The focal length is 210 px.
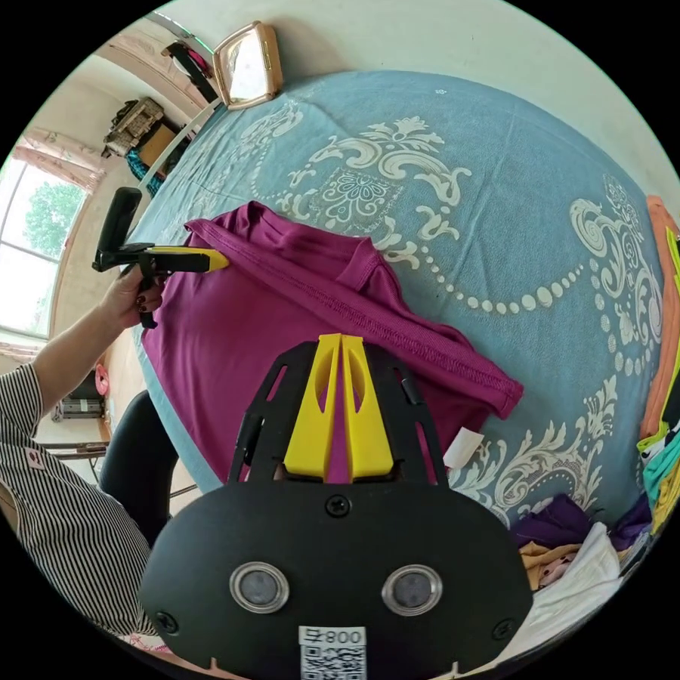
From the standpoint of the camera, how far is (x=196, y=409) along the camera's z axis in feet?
0.932

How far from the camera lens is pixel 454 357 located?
0.164 m

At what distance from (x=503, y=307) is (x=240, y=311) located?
33.0 centimetres

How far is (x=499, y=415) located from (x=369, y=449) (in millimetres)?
160

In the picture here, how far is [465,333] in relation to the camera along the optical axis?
0.190m

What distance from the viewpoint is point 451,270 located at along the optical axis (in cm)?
20.3

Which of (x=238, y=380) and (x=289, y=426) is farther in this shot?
(x=238, y=380)

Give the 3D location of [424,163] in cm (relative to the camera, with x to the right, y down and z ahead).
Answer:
(12.0, -25.2, 22.6)

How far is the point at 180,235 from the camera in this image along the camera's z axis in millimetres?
423

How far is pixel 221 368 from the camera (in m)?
0.283

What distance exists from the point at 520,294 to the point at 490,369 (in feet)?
0.331

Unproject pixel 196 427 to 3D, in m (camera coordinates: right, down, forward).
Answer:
(-0.232, 0.140, 0.278)

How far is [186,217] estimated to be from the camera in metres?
0.435

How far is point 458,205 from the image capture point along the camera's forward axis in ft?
0.678

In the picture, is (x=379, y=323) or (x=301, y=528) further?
(x=379, y=323)

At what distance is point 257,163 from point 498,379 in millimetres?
578

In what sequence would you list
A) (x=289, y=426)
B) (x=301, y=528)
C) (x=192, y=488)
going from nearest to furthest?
1. (x=301, y=528)
2. (x=289, y=426)
3. (x=192, y=488)

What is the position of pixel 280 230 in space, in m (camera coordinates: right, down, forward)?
(-0.085, -0.157, 0.275)

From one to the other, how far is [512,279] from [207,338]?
42.2 cm

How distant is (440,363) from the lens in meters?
0.170

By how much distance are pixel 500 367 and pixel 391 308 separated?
126 mm

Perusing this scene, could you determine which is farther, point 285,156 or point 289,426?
point 285,156

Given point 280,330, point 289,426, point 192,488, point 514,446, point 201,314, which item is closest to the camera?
point 289,426
